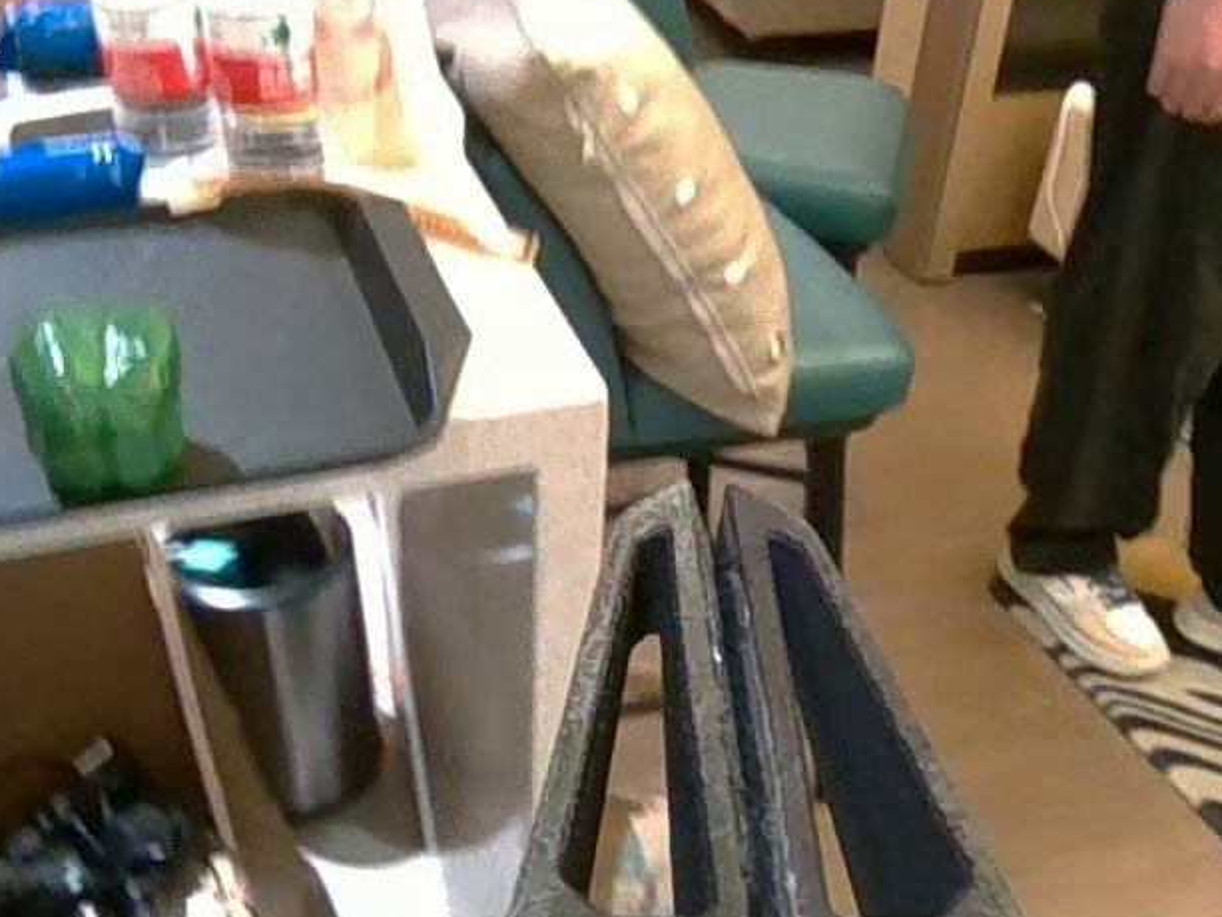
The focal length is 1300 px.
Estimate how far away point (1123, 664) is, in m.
1.754
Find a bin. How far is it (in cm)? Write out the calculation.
Position in the image: (264, 571)
Opposite edges: (225, 685), (363, 639)
Size in pixels = √((363 − 225)² + (685 − 639)²) = 145 px
Physical size ≈ 15.0 cm
Depth = focal length × physical size ÷ size in pixels = 1300 × 15.0 ÷ 145 = 134.5 cm
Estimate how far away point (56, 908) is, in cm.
124.9
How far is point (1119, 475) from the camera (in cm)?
162.9
